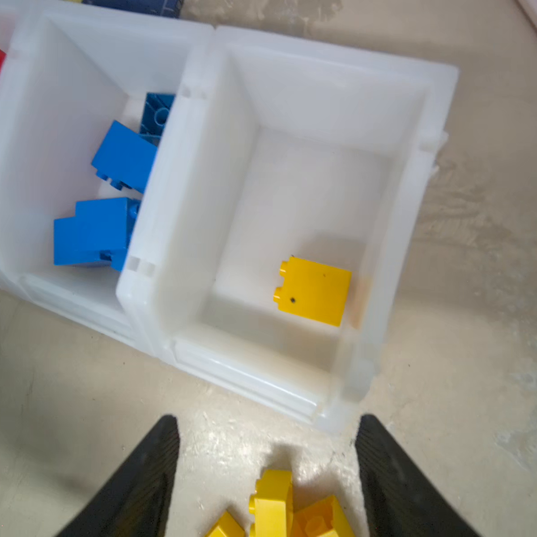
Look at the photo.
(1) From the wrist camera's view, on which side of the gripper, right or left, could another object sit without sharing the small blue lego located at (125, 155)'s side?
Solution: right
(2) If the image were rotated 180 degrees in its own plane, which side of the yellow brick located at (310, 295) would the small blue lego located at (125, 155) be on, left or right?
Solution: right
